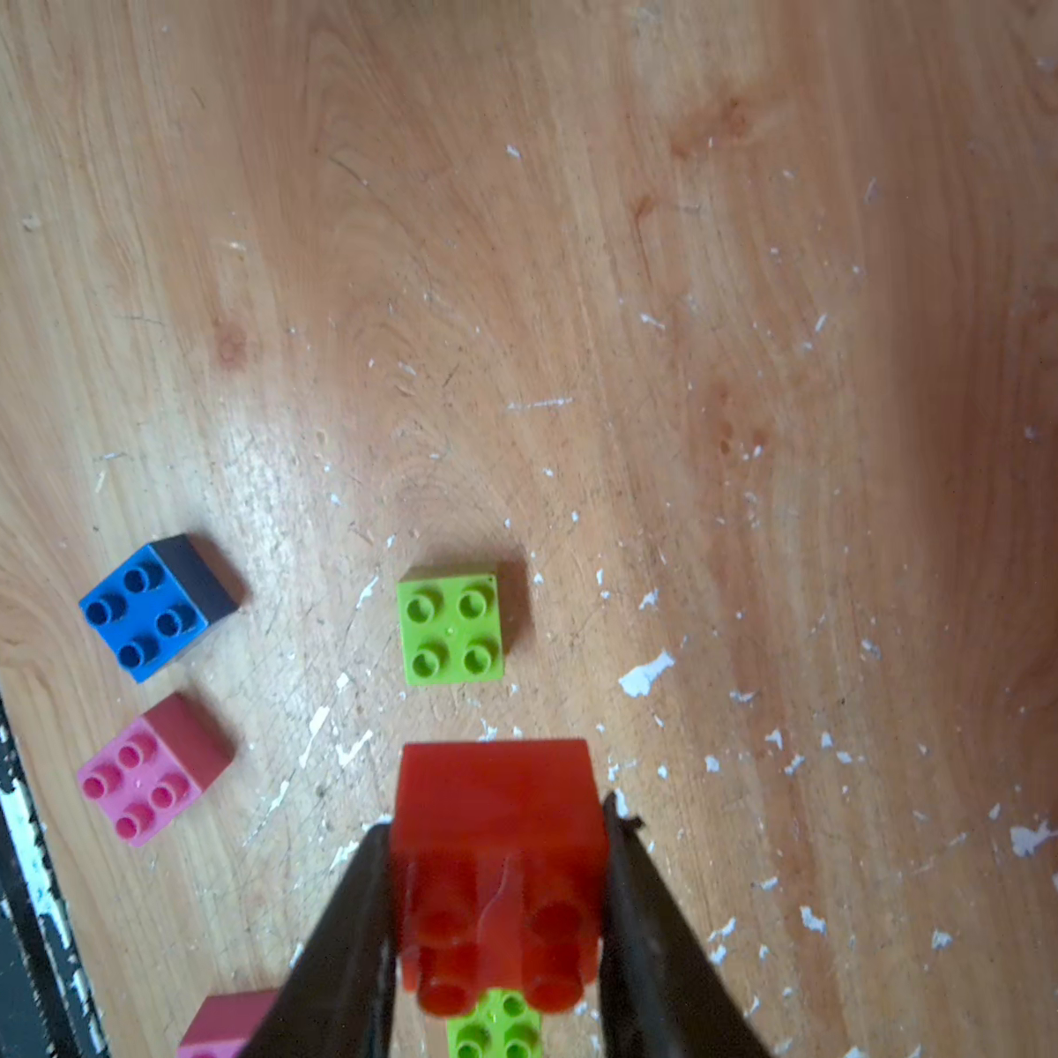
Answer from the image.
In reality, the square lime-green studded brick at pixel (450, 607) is 3.1 cm wide.
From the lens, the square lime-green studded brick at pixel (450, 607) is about 18.7 cm away.
